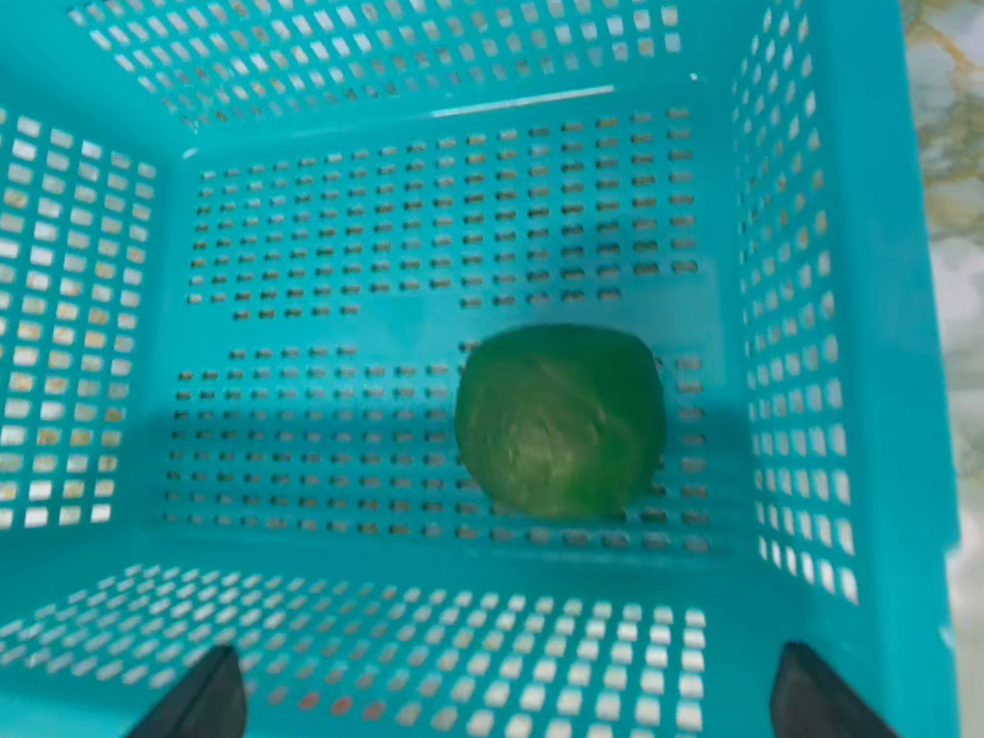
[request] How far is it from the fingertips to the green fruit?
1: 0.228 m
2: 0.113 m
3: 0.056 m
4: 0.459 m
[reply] 2
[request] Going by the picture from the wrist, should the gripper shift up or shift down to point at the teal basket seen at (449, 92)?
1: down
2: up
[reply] 2
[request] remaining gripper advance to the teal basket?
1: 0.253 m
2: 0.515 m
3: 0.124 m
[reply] 1
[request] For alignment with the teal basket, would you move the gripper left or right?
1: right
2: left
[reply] 2
